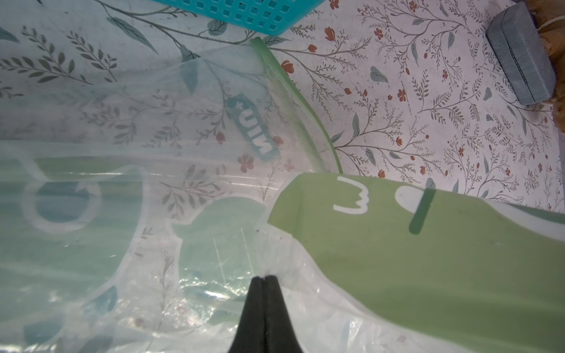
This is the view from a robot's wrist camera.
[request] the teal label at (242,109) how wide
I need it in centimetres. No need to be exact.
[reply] Just about 2 cm.
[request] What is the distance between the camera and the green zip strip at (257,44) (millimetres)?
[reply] Around 192 mm.
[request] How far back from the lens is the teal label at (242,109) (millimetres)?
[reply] It's about 184 mm away.
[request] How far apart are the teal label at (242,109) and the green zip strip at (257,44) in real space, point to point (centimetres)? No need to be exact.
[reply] Roughly 6 cm in a straight line.
